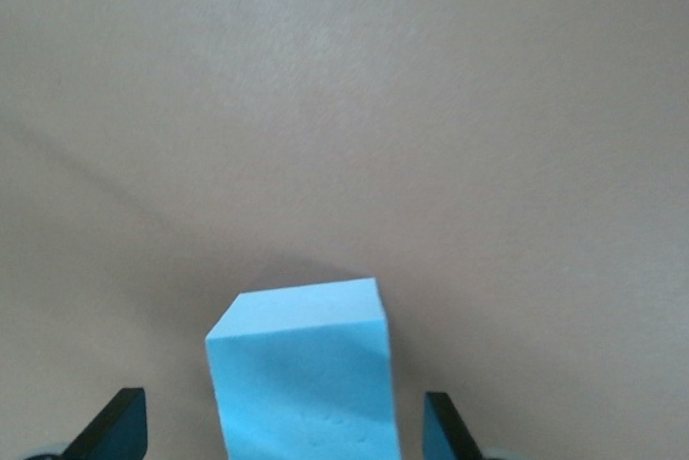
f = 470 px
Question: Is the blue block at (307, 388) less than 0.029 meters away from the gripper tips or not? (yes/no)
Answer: yes

